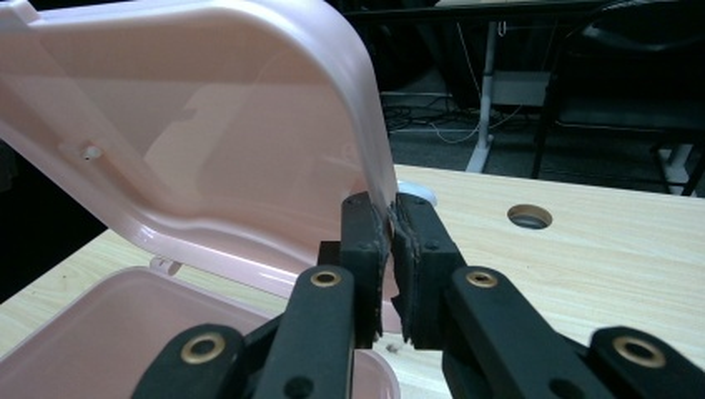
Pick the farther one: the spot at x=624, y=182 or the spot at x=266, y=336. Answer in a sentence. The spot at x=624, y=182 is deeper.
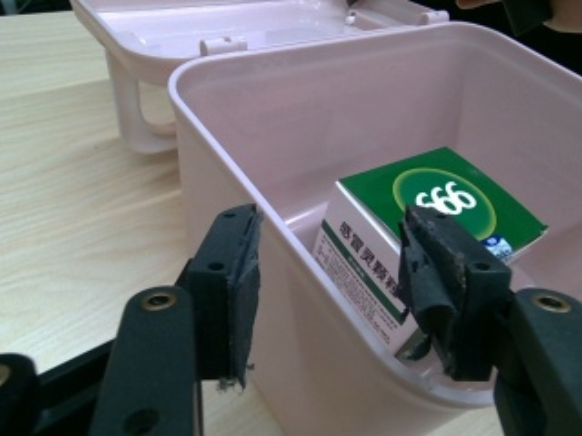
Pick the farther one: the spot at x=70, y=115 or the spot at x=493, y=64. Answer in a sentence. The spot at x=70, y=115 is deeper.
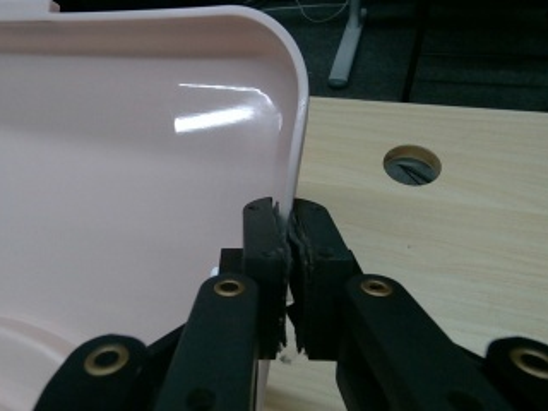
Pick the farther one: the spot at x=377, y=146 or the spot at x=237, y=158. Answer in a sentence. The spot at x=377, y=146 is deeper.
